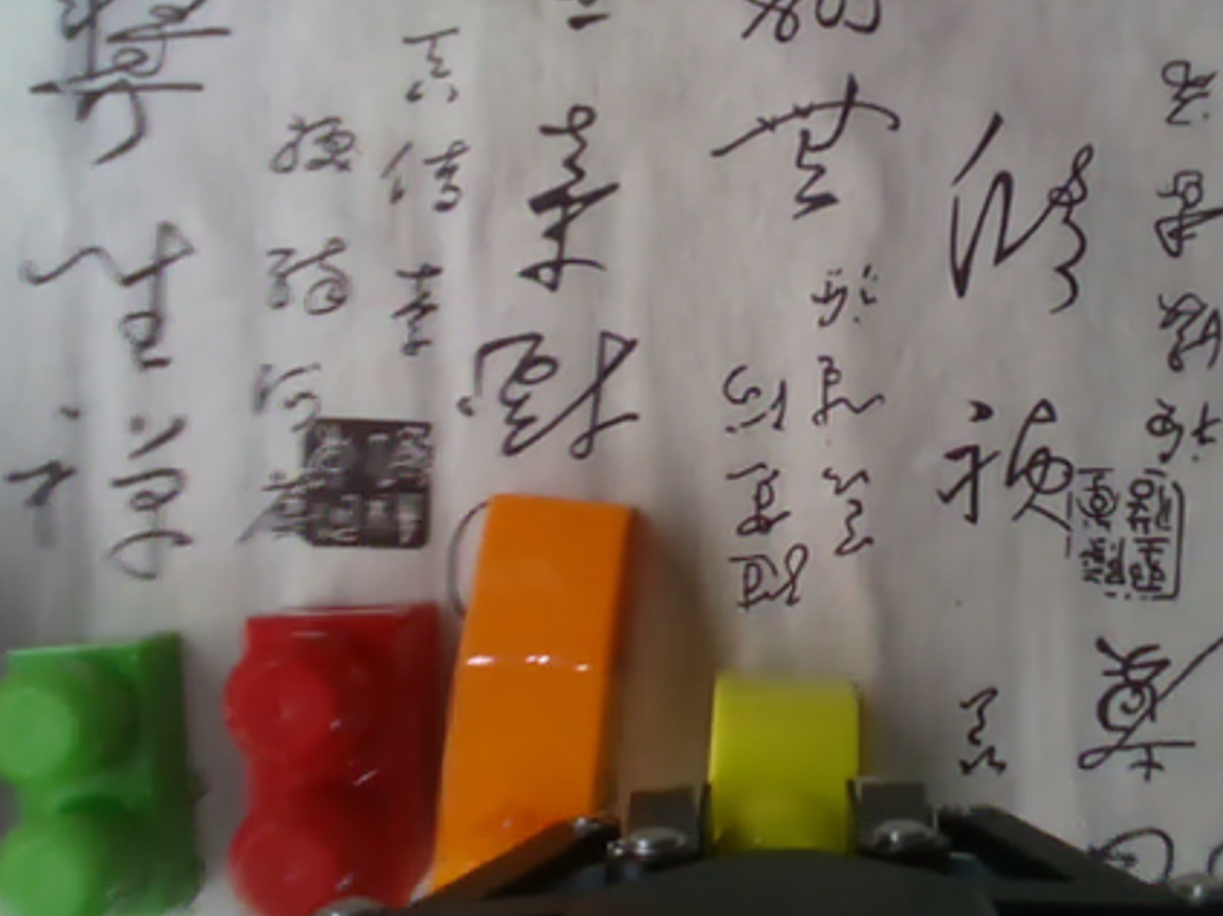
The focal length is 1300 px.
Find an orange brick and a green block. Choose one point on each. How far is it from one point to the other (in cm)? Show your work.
Orange brick: pixel (533, 677), depth ≈ 27.8 cm
Green block: pixel (82, 729), depth ≈ 27.2 cm
Difference in the image plane ≈ 9.2 cm
Depth difference = 27.8 - 27.2 = 0.6 cm
Distance = √(difference in the image plane² + depth difference²) = √(9.2² + 0.6²) = 9.2 cm
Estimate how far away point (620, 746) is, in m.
0.311
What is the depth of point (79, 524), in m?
0.307
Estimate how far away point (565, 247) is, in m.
0.313
